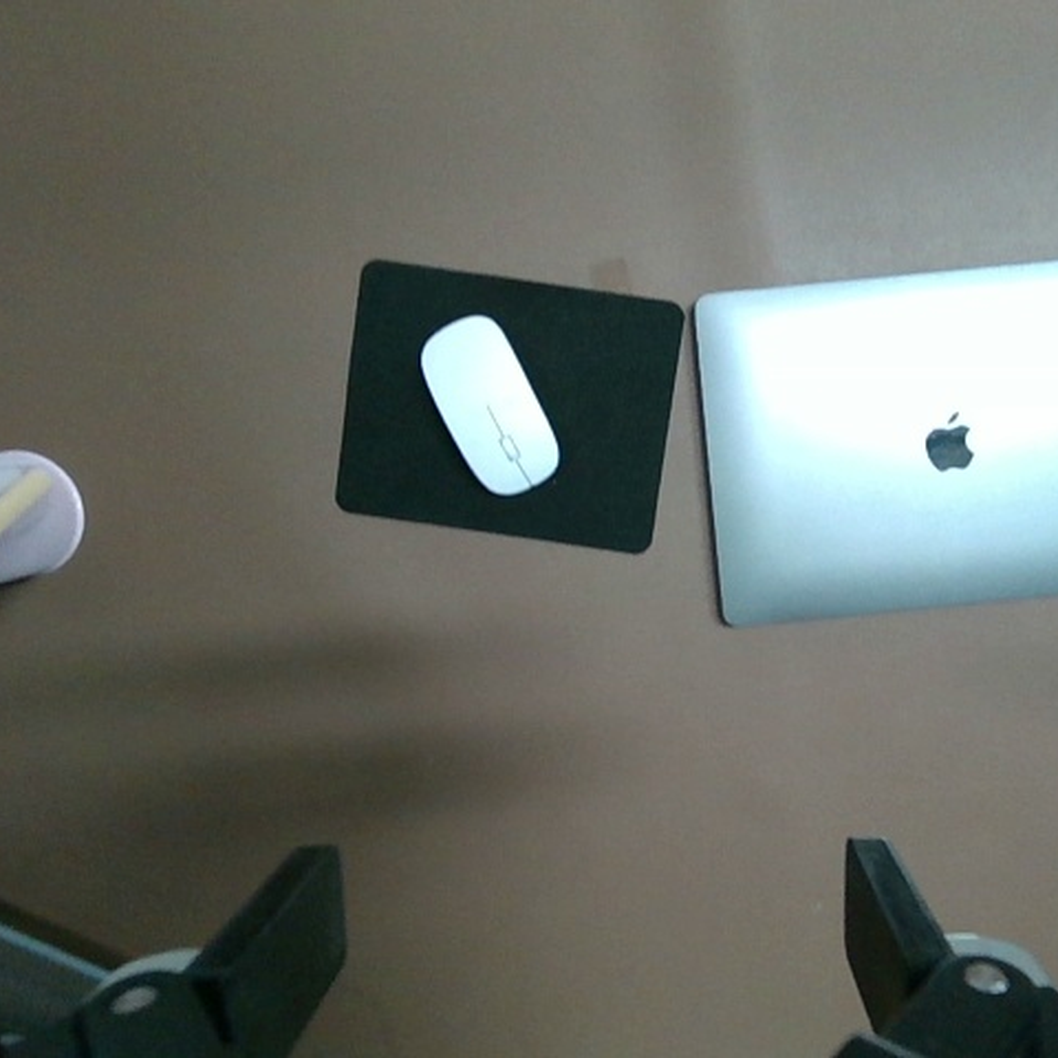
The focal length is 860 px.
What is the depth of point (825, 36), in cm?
52.2
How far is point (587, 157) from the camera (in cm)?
52.9
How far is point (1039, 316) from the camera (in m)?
0.534
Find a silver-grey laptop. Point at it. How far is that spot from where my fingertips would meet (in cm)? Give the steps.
Where the fingertips would meet: at (599, 861), depth ~ 16.4 cm
Silver-grey laptop: at (946, 439), depth ~ 54.1 cm
Forward = object depth - fingertip depth = 54.1 - 16.4 = 37.7 cm
Right of the fingertips ~ 19.7 cm
Down from the fingertips ~ -12.5 cm
Distance = sqrt(forward**2 + right**2 + down**2) = sqrt(37.7**2 + 19.7**2 + (-12.5)**2) = 44.3 cm
